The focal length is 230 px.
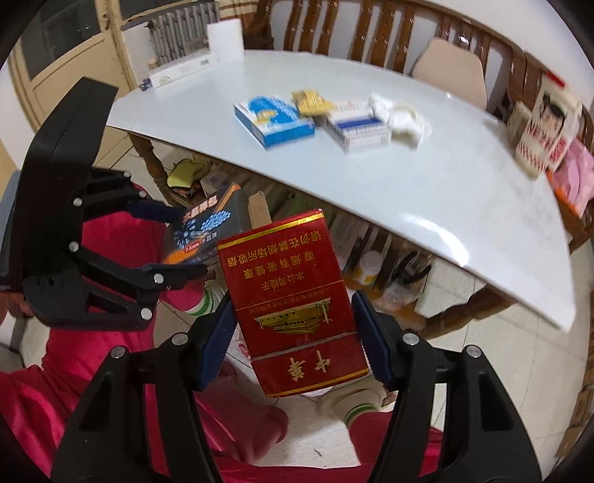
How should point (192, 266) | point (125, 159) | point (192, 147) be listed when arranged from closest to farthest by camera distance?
point (192, 266)
point (192, 147)
point (125, 159)

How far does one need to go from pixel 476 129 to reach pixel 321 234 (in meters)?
0.41

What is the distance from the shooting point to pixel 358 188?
0.20 metres

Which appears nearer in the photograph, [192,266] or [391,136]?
[192,266]

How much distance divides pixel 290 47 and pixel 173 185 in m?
1.27

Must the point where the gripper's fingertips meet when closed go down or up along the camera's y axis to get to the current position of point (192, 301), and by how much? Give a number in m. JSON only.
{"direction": "down", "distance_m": 0.103}

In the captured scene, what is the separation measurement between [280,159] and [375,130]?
109 millimetres

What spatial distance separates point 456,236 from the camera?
173mm

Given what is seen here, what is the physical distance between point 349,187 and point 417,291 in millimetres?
345

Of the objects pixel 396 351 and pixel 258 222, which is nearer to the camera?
pixel 396 351

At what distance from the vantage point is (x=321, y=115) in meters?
0.24

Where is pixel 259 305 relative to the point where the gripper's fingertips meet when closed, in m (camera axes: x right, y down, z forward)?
(-0.019, -0.006, -0.028)

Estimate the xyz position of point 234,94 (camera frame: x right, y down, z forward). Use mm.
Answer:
(-109, -246, 326)

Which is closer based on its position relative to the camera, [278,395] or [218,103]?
[278,395]

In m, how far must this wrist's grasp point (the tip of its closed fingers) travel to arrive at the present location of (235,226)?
0.07

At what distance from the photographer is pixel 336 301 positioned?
100 millimetres

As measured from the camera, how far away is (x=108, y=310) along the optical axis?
3.57 inches

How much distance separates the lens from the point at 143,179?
3.253 feet

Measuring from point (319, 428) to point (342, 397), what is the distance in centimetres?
12.6

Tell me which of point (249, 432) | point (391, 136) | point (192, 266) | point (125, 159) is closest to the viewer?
point (192, 266)

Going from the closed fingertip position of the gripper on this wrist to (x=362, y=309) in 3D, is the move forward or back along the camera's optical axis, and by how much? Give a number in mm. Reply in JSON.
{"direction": "back", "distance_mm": 32}

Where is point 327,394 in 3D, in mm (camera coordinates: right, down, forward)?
(82, 417, 504)

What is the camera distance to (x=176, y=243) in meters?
0.17

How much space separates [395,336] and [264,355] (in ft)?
0.20

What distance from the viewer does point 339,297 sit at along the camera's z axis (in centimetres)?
10.1

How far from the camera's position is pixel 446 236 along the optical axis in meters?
0.17

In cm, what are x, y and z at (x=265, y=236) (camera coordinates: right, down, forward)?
(-1.5, -0.1, 10.6)
